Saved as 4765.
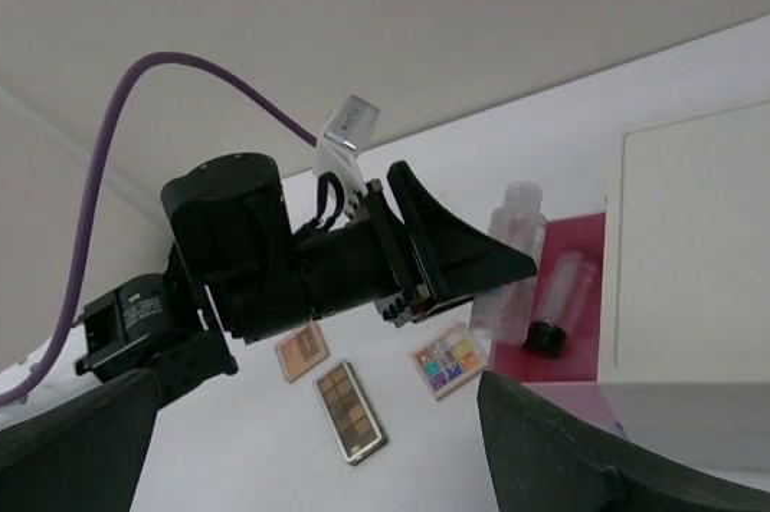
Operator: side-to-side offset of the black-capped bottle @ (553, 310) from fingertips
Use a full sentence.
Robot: Lining my fingers up with the black-capped bottle @ (553, 310) takes a sideways move of 7.1 in right.
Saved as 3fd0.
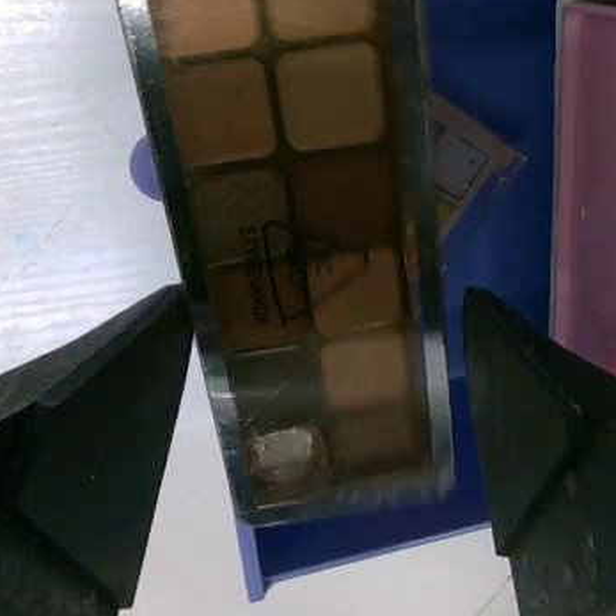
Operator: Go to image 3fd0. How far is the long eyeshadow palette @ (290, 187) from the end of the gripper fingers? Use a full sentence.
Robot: The gap between the jaw tips and the long eyeshadow palette @ (290, 187) is about 1.4 in.
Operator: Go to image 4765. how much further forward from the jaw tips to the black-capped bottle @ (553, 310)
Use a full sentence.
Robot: Looking down the gripper's axis, the fingertips are behind the black-capped bottle @ (553, 310) by 8.5 in.
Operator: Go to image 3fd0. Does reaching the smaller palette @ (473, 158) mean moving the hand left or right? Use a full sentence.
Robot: To grasp the smaller palette @ (473, 158), the jaws have to slide right.
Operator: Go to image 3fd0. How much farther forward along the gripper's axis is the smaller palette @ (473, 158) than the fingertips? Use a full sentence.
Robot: The fingertips would draw level with the smaller palette @ (473, 158) after a forward move of 3.2 in.
